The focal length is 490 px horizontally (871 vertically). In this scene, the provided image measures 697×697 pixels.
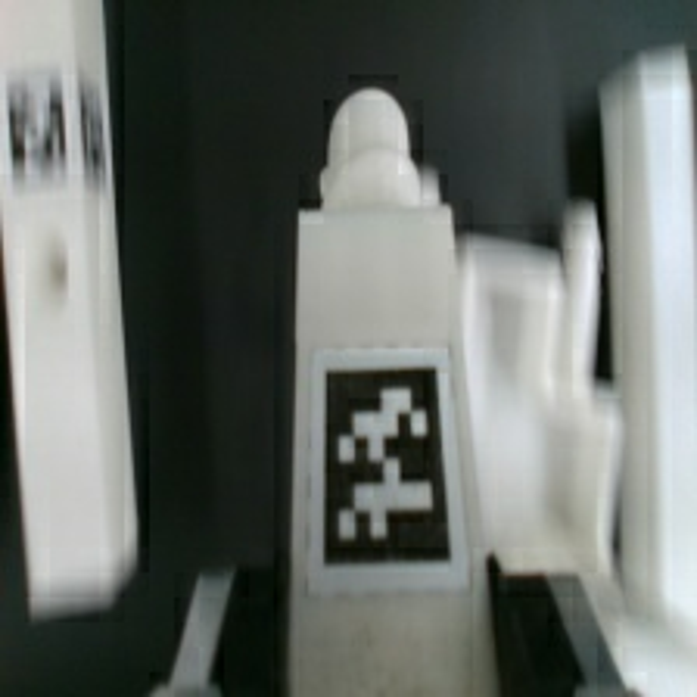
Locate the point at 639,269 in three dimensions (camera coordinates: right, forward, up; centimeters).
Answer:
(12.4, 21.5, 1.8)

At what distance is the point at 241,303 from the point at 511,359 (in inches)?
4.78

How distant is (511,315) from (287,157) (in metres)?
0.108

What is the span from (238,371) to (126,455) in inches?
1.91

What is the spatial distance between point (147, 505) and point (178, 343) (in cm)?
4.1

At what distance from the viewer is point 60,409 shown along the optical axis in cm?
18.0

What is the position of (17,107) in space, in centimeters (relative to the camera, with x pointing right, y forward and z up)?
(-12.3, 18.0, 4.9)

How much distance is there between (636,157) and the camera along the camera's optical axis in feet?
0.716

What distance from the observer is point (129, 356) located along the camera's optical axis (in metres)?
0.210

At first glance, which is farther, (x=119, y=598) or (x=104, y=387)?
(x=119, y=598)

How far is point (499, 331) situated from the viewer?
22.2 cm

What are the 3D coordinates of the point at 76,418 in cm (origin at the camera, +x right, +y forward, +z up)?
(-10.1, 18.0, -1.6)

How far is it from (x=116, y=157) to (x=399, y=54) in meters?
0.125

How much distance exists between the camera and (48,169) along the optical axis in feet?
0.592

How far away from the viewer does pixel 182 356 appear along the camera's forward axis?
0.211 metres

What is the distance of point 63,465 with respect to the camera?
180 millimetres

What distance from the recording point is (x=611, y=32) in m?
0.225

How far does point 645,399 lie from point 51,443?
239 millimetres

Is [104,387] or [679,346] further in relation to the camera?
[679,346]

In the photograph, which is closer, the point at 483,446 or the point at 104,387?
the point at 104,387

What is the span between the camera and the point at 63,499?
0.180 metres
